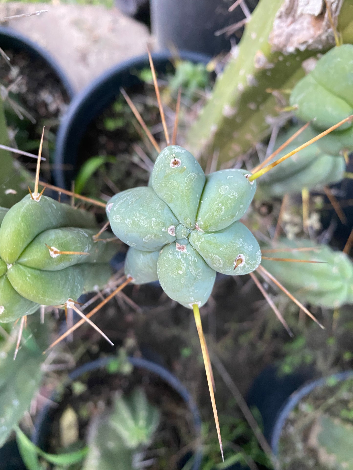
Side to side, the width of the green cactus stem seen at (301, 167) is about 6.3 centimeters.
Of the two, the green leaf seen at (90, 170) and the second cactus cutting seen at (185, 227), the one nearest the camera is the second cactus cutting.
The estimated width of the green leaf seen at (90, 170) is 1.2 centimeters.
The span of the second cactus cutting seen at (185, 227) from edge to edge is 6.9 centimeters.
